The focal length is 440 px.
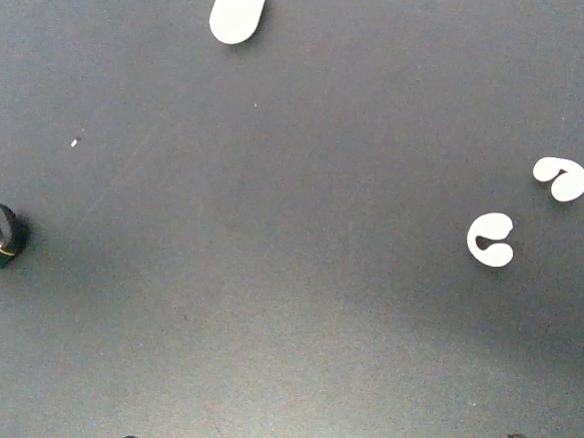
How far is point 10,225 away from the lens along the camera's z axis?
0.355 m

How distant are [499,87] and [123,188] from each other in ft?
0.916

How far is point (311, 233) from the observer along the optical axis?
276mm

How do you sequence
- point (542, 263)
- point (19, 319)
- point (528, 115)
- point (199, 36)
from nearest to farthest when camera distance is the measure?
point (542, 263), point (528, 115), point (19, 319), point (199, 36)

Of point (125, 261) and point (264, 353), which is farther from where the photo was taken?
point (125, 261)

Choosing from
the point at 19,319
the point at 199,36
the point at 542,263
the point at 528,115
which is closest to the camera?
the point at 542,263

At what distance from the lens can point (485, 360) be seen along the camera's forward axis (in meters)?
0.217

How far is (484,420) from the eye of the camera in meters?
0.208

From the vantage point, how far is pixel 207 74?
1.174ft

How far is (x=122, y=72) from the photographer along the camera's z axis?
396 mm

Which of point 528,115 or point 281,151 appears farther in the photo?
point 281,151

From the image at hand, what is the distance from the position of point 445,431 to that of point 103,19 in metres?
0.460

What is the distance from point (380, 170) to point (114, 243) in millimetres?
200

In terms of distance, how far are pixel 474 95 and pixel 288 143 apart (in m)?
0.126

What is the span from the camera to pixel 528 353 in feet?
0.692

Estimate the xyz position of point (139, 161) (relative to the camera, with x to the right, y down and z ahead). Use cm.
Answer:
(-12.0, -4.5, 34.8)

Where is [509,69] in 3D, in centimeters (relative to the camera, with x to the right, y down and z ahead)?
(13.9, -9.5, 26.9)

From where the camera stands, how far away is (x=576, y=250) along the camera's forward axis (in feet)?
0.720

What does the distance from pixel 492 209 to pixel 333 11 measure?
0.661 ft

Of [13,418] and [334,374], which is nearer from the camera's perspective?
[334,374]

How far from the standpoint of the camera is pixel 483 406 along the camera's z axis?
0.210m

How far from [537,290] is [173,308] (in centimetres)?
21.9

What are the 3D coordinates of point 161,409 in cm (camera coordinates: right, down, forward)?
(-7.9, 11.6, 26.7)
